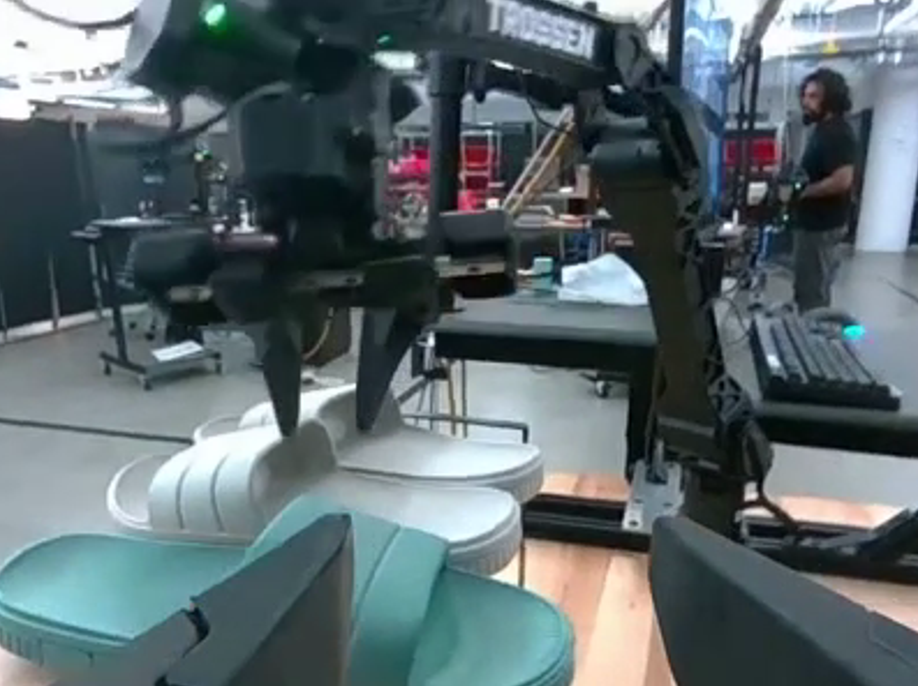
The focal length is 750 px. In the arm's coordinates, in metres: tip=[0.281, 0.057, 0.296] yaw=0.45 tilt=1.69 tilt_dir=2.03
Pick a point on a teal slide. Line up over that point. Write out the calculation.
Teal slide: pixel (463, 640)
Going straight down, the gripper lands: below the picture
Offset right in the picture ≈ 0.000 m
Offset up in the picture ≈ 0.174 m
Picture right, in the arm's axes = (cos(yaw), sin(yaw)) = (cos(0.45), sin(0.45)) = (0.900, 0.435)
Picture up, in the arm's axes = (-sin(yaw), cos(yaw)) = (-0.435, 0.900)
Move = offset right · picture right + offset up · picture up = 0.000 · (0.900, 0.435) + 0.174 · (-0.435, 0.900) = (-0.076, 0.157) m
Goal = tip + move = (0.281, 0.057) + (-0.076, 0.157) = (0.205, 0.214) m
Distance to move = √((-0.076)² + 0.157²) = 0.174 m
Lined up before the move (within 0.02 m)? 0.174 ≥ 0.02, so no
